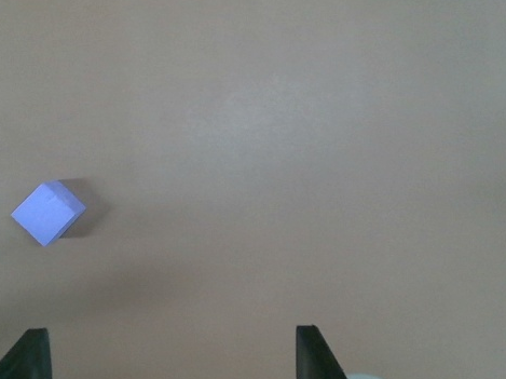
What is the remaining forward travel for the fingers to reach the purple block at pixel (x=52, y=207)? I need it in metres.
0.366 metres or so.
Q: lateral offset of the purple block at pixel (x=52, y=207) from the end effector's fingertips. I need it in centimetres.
Something like 17.6 centimetres to the left.
